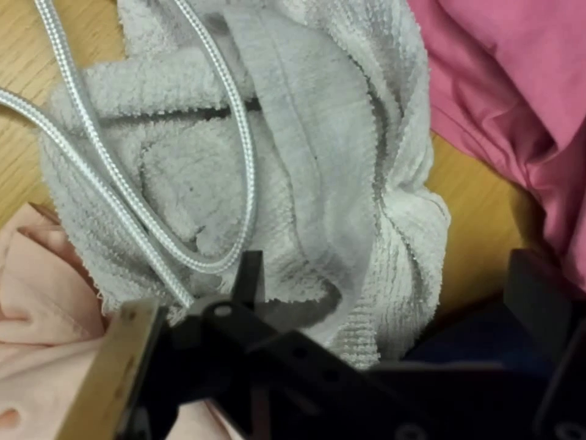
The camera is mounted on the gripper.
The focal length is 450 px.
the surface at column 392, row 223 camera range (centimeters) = 24.8
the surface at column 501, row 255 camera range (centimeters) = 28.0
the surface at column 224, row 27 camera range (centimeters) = 19.2
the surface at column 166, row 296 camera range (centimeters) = 20.4
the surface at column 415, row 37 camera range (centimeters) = 20.8
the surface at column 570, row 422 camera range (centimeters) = 7.0
